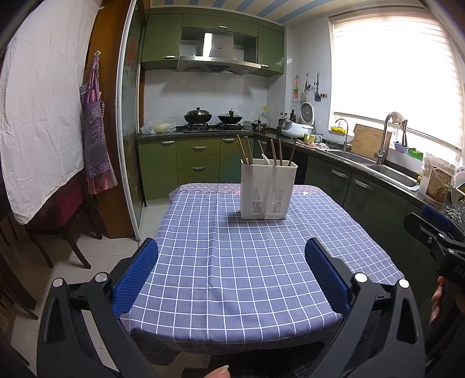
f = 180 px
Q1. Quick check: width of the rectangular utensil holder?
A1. Around 14.0 cm across.

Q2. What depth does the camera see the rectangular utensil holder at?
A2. 46.0 cm, roughly.

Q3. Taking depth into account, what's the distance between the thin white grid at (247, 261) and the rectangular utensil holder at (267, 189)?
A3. Around 19.7 cm, point to point.

